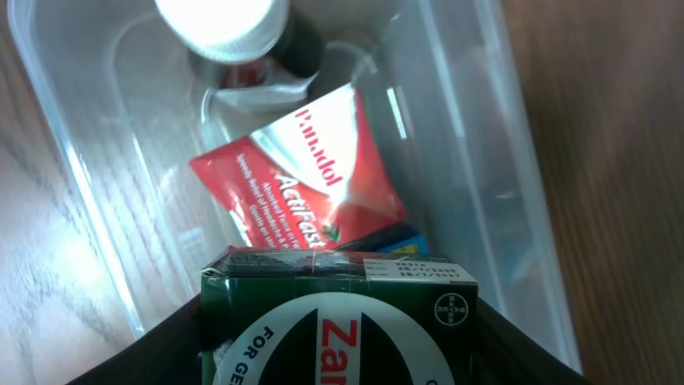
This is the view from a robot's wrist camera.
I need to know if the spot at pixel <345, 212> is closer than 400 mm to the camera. Yes.
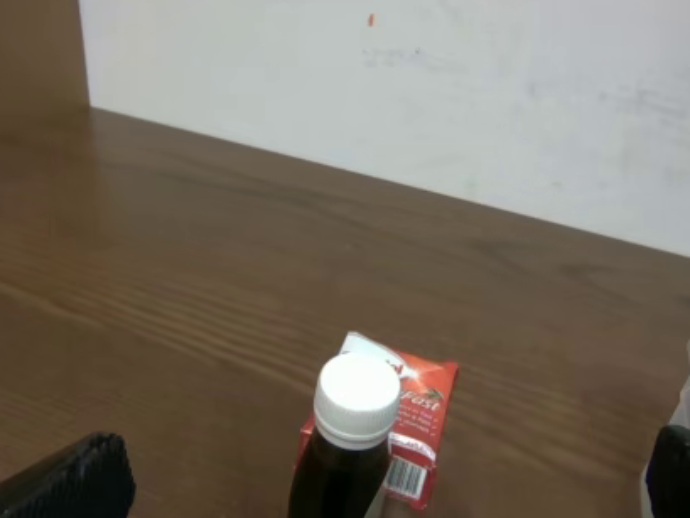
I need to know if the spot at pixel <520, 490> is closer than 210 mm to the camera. No.
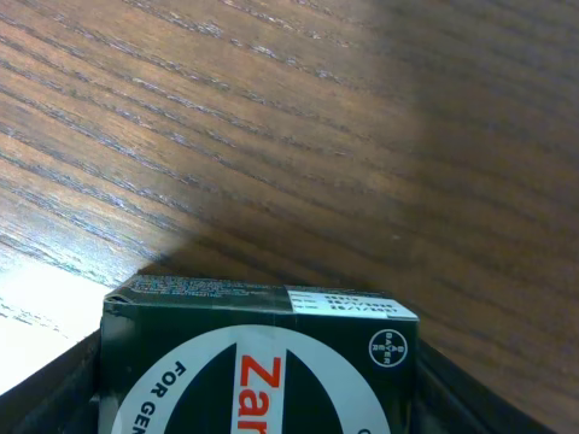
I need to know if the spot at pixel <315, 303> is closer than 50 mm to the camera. No.
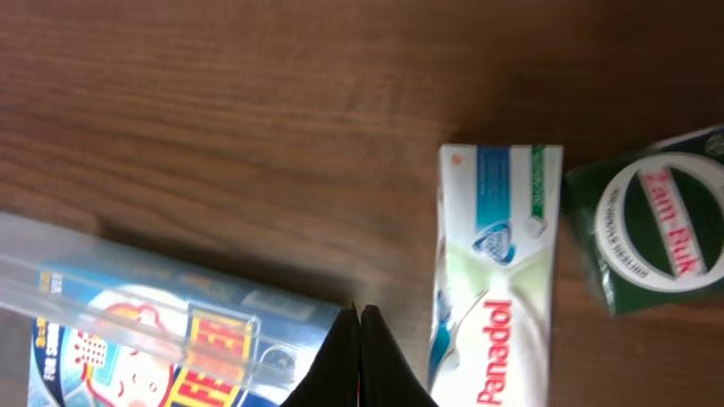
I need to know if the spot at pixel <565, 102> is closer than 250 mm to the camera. Yes.
